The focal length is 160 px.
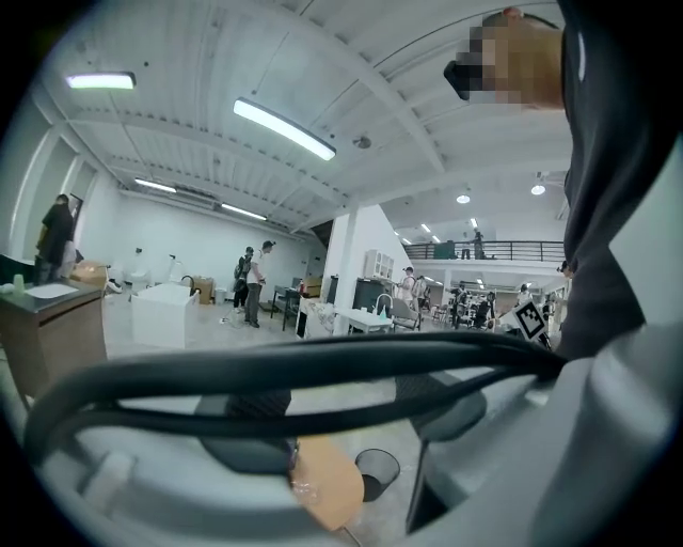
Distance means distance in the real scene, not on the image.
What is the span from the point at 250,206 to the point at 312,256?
2.604 meters

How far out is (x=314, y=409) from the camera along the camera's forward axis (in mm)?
1142

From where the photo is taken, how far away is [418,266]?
6.557 metres

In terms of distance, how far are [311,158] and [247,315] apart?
298.6cm

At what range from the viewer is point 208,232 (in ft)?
11.824

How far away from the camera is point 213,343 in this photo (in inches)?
69.38

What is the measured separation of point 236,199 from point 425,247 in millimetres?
6953

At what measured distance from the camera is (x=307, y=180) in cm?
235.5

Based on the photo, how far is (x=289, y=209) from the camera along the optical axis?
3641 millimetres

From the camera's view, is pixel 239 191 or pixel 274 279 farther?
pixel 274 279

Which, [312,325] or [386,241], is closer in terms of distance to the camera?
[312,325]

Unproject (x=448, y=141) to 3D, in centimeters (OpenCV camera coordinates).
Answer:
(115.5, -141.6, 122.6)

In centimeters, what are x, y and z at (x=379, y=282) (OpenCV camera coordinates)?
(58.3, 11.4, 233.6)

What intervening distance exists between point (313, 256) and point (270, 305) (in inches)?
84.35

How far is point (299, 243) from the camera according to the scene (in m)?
5.213

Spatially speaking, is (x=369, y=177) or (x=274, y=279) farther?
(x=274, y=279)

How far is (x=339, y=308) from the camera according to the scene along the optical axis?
2.451 m

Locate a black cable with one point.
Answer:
(319,368)
